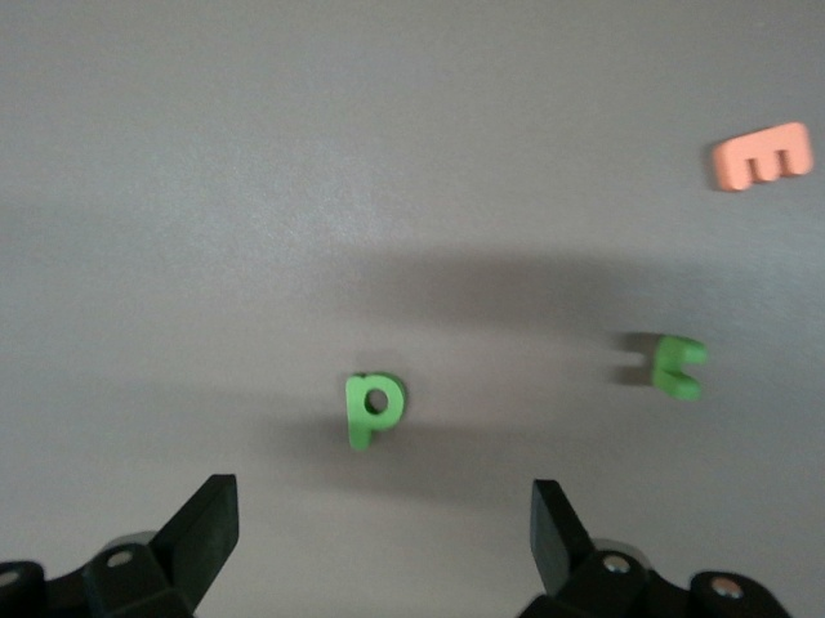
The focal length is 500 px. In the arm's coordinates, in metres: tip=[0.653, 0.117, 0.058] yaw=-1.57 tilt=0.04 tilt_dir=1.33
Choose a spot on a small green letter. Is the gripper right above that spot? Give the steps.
Small green letter: pixel (365, 419)
Spot straight below the gripper: (399, 440)
Offset right in the image ≈ -0.014 m
Offset up in the image ≈ 0.012 m
Image right, in the arm's axes = (cos(yaw), sin(yaw)) = (cos(-1.57), sin(-1.57)) = (0.001, -1.000)
Image up, in the arm's axes = (-sin(yaw), cos(yaw)) = (1.000, 0.001)
Move = offset right * image right + offset up * image up = -0.014 * (0.001, -1.000) + 0.012 * (1.000, 0.001) = (0.012, 0.014) m
Goal = tip + move = (0.653, 0.117) + (0.012, 0.014) = (0.665, 0.131) m
Length of the move = sqrt(0.012^2 + 0.014^2) = 0.018 m
Lined up (within 0.02 m)? 0.018 < 0.02, so yes
